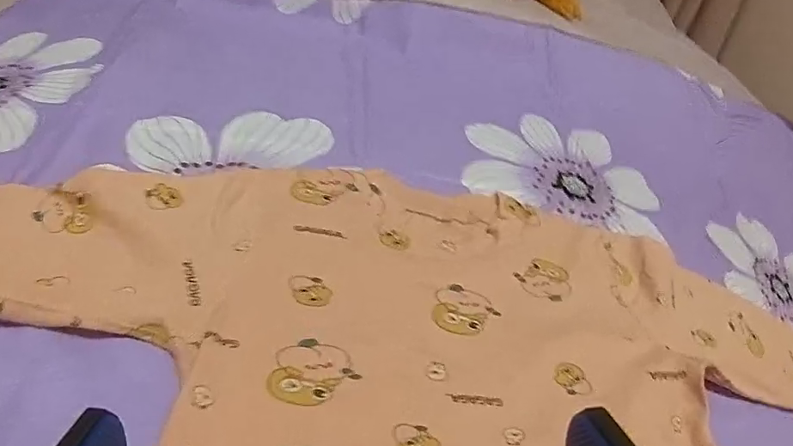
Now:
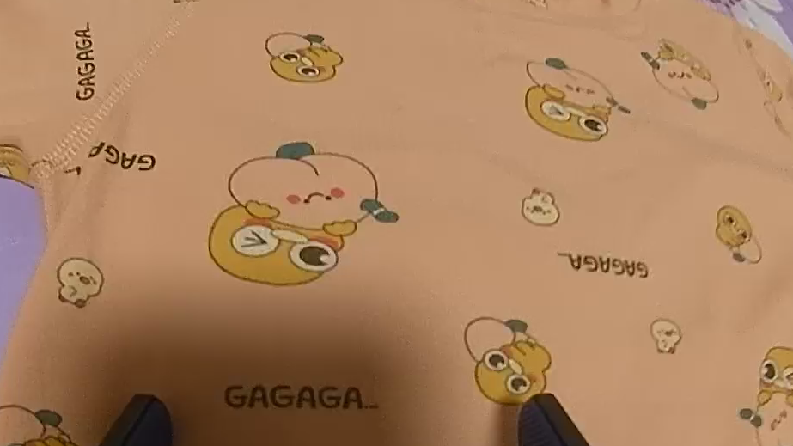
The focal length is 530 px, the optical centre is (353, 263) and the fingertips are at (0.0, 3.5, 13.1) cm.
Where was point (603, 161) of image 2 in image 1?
[478, 346]
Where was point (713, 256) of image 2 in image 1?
[552, 392]
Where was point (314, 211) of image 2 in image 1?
[318, 373]
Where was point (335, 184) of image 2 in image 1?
[328, 360]
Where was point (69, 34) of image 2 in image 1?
[179, 264]
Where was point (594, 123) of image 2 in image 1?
[475, 324]
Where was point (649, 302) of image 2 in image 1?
[502, 420]
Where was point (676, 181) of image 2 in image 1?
[527, 352]
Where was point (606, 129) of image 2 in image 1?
[482, 327]
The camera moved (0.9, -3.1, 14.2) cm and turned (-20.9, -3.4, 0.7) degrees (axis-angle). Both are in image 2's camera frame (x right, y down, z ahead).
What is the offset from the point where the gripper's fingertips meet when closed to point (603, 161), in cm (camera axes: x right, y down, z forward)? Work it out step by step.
Same point in image 1: (478, 346)
Lens distortion: too large to triangulate
Depth by eye ≈ 16.7 cm
Right of the camera ≈ 8.7 cm
Down from the camera ≈ -3.5 cm
From the fingertips = (right, down, depth) − fingertips = (8.7, -3.5, 16.7) − (0.0, 3.5, 13.1) = (8.7, -7.0, 3.6) cm
Between the fingers? no
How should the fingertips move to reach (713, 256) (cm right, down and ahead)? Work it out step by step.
Same point in image 1: (552, 392)
Lens distortion: too large to triangulate
Depth by eye ≈ 16.0 cm
Right of the camera ≈ 13.1 cm
Down from the camera ≈ -0.3 cm
From the fingertips = (right, down, depth) − fingertips = (13.1, -0.3, 16.0) − (0.0, 3.5, 13.1) = (13.1, -3.8, 2.9) cm
Between the fingers? no
